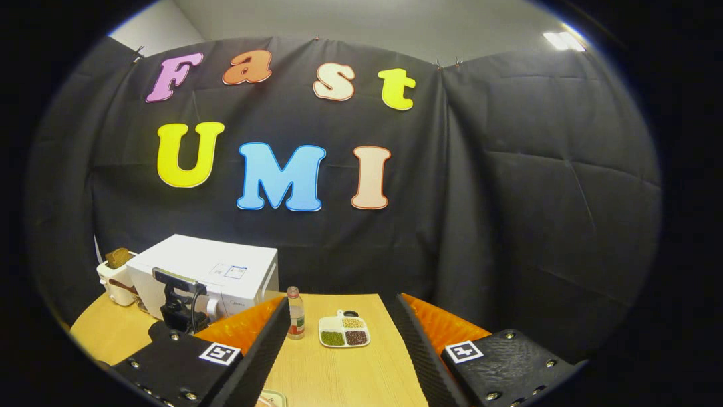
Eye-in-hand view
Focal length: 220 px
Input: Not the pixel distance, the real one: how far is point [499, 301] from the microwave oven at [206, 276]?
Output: 39.4 inches
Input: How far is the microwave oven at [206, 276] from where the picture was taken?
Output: 15.1 inches
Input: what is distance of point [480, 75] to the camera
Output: 29.9 inches
